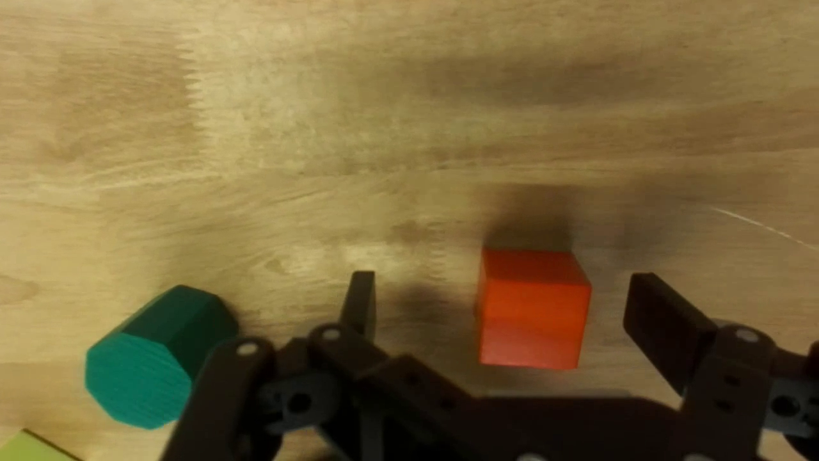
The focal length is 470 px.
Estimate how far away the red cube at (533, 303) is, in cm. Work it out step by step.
Real size: about 4.0 cm
Endpoints: (529, 367), (537, 250)
Size in the image = sqrt((537 - 529)^2 + (367 - 250)^2) = 117 px
Distance = focal length * real size / size in the image = 470 * 4.0 / 117 = 16.1 cm
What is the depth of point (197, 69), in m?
0.161
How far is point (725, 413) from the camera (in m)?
0.082
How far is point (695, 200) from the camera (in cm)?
16.1
